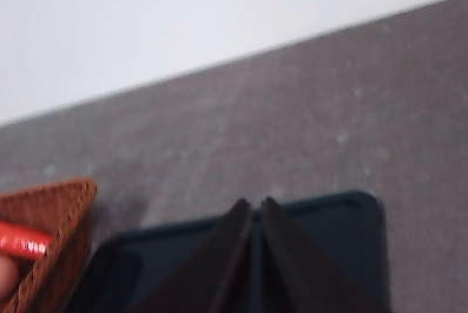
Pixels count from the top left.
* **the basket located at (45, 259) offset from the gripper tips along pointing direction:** 24.6cm.
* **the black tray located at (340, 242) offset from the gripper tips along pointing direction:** 23.5cm.
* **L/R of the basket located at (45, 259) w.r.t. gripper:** Left.
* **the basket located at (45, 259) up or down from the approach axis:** Down.
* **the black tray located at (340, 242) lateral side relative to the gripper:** Right.
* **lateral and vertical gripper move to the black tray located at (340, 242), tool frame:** 6.6cm right, 19.0cm down.
